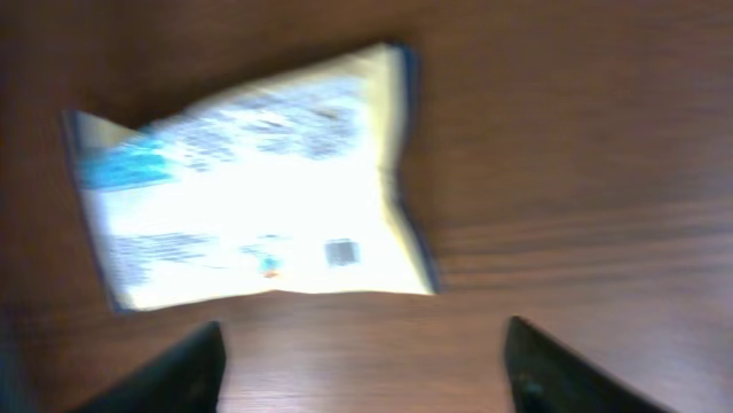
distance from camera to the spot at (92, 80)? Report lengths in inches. Around 10.4 in
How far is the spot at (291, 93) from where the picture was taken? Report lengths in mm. Around 194 mm
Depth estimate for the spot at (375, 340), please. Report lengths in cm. Around 24.4 cm
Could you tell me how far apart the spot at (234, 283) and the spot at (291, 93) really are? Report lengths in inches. Around 4.9 in
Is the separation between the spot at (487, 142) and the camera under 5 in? No
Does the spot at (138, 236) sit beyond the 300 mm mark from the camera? No
